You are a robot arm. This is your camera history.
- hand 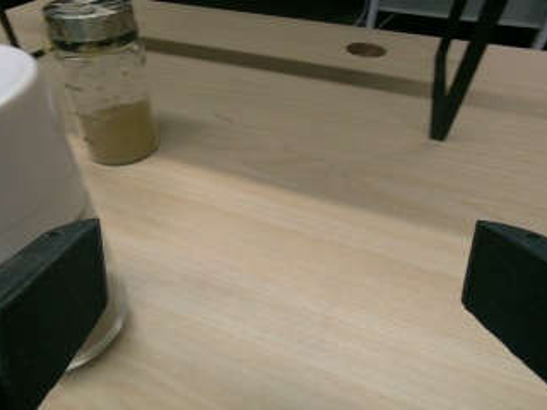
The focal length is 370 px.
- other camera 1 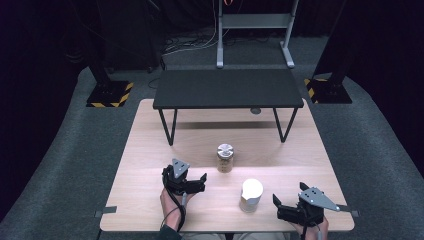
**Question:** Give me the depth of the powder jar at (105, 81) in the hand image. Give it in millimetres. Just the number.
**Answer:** 263

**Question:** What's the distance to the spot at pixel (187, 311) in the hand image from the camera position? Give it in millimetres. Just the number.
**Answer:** 208

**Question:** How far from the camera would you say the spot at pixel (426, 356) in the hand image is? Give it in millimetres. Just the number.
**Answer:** 198

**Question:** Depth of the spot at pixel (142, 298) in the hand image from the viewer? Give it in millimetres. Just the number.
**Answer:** 213

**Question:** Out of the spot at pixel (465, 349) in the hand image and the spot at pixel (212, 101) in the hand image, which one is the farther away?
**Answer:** spot at pixel (212, 101) in the hand image

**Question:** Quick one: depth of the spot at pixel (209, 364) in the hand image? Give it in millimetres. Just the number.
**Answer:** 187

